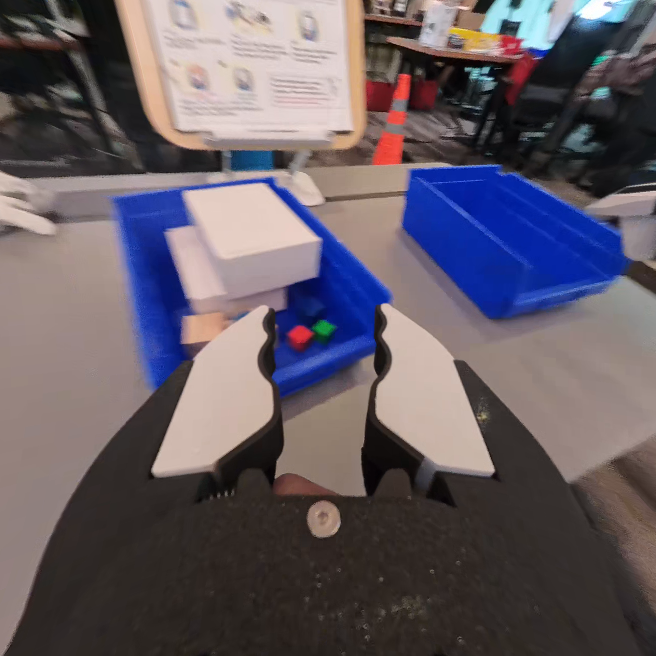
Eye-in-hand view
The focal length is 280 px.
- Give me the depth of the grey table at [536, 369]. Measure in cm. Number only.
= 35.2
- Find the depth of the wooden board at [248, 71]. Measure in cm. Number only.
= 41.1
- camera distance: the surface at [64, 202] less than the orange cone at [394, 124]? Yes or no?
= yes
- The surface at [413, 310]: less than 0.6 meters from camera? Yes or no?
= yes
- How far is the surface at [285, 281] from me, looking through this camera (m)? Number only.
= 0.313
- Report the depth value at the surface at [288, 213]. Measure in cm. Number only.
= 32.9
